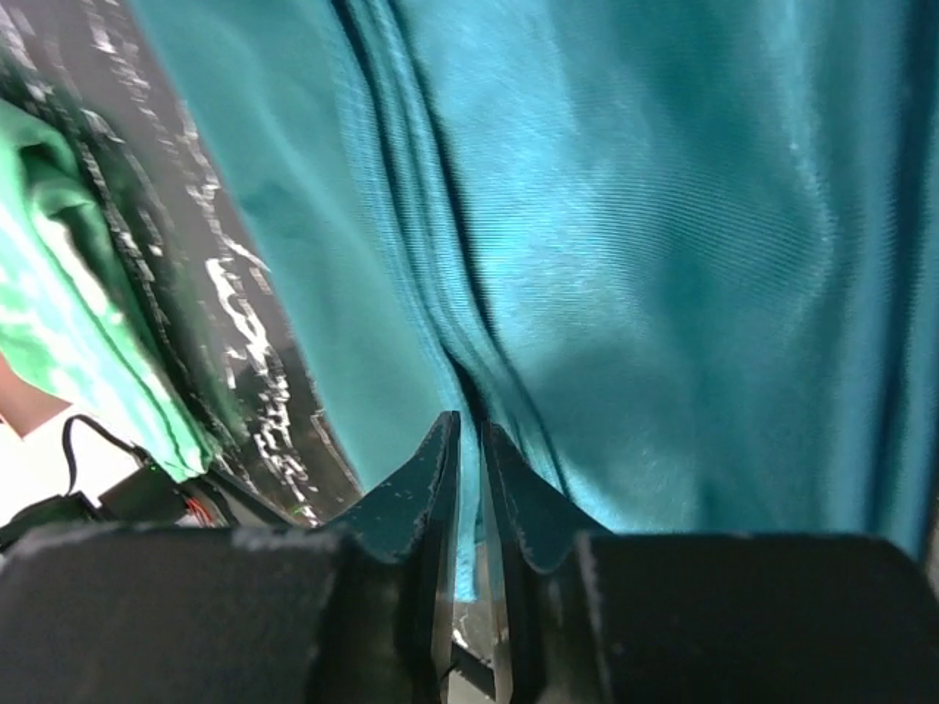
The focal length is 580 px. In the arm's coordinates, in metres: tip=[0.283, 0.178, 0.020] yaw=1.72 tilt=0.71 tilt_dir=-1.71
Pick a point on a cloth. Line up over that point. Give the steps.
Cloth: at (624, 228)
Spot straight below the gripper: (477, 424)
Error right in the image ~ 0.030 m
Error up in the image ~ 0.064 m
Image right, in the arm's axes = (cos(yaw), sin(yaw)) = (cos(1.72), sin(1.72)) = (-0.149, 0.989)
Image up, in the arm's axes = (-sin(yaw), cos(yaw)) = (-0.989, -0.149)
Move = error right * image right + error up * image up = 0.030 * (-0.149, 0.989) + 0.064 * (-0.989, -0.149) = (-0.068, 0.020) m
Goal = tip + move = (0.283, 0.178) + (-0.068, 0.020) = (0.215, 0.198) m
Distance to move = sqrt((-0.068)**2 + 0.020**2) = 0.071 m
Already lined up (within 0.02 m)? 0.071 >= 0.02, so no
